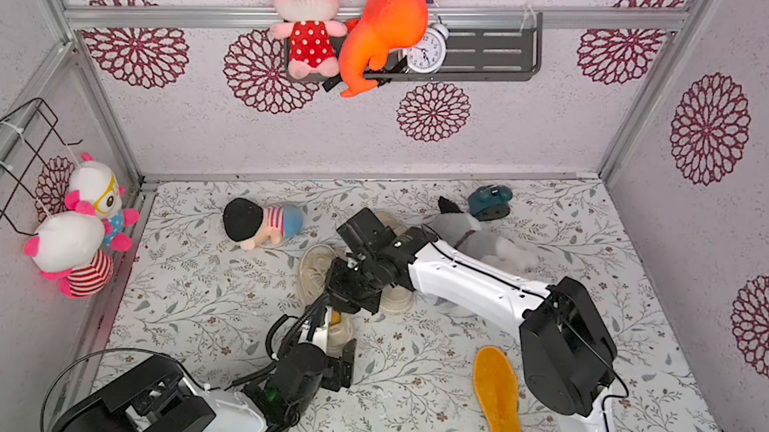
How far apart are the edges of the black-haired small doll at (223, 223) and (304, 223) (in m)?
0.17
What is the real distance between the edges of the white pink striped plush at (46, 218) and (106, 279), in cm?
15.7
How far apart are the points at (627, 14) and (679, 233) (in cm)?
44.8
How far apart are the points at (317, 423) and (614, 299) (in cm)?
65.0
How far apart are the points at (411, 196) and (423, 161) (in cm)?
11.6
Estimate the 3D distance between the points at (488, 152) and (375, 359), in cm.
60.6
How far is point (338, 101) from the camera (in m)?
1.12
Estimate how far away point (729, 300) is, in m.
0.88
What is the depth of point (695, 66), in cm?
96.6
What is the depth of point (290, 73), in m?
0.90
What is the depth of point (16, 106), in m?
0.82
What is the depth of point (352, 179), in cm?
123.7
